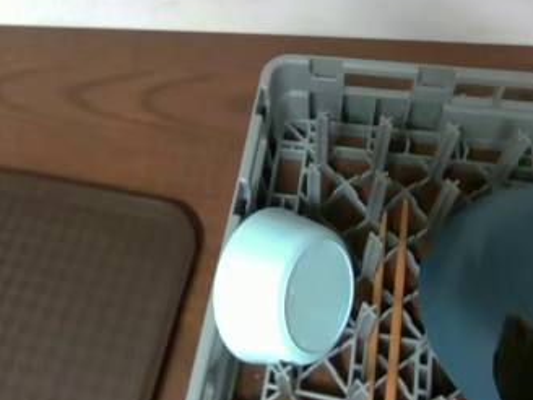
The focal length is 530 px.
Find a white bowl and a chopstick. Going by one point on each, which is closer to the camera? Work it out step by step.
White bowl: at (285, 278), depth: about 35.3 cm
Chopstick: at (379, 277), depth: about 44.9 cm
Compare the depths: 35.3 < 44.9
Closer to the camera: white bowl
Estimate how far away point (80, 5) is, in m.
0.649
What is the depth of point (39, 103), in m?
0.630
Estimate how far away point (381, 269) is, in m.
0.451
